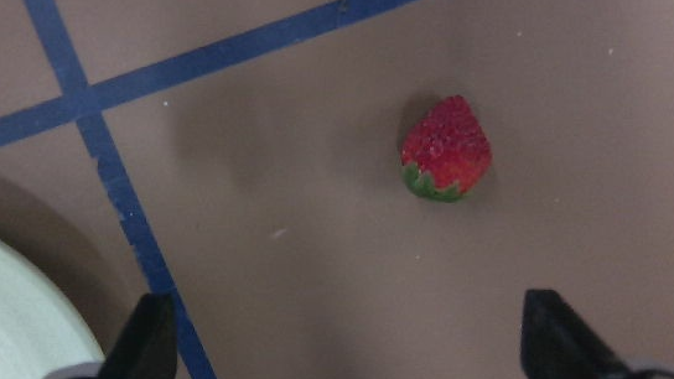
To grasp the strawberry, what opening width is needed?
3.4 cm
